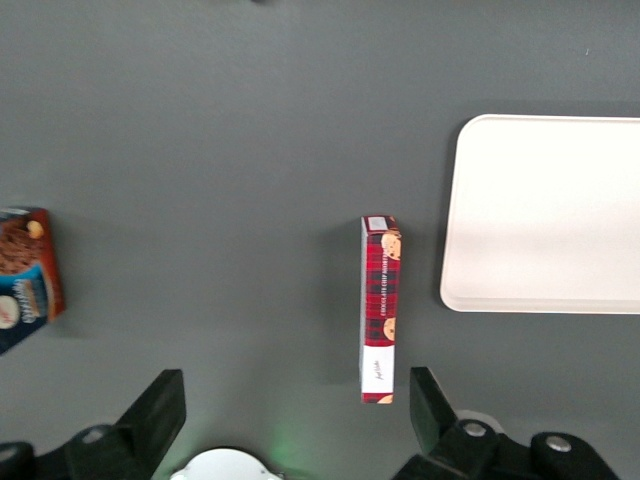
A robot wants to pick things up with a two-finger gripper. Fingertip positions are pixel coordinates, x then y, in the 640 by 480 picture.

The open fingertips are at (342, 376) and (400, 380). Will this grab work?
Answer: No

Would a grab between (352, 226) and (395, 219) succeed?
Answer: No

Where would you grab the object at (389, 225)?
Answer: [[354, 314], [399, 314]]

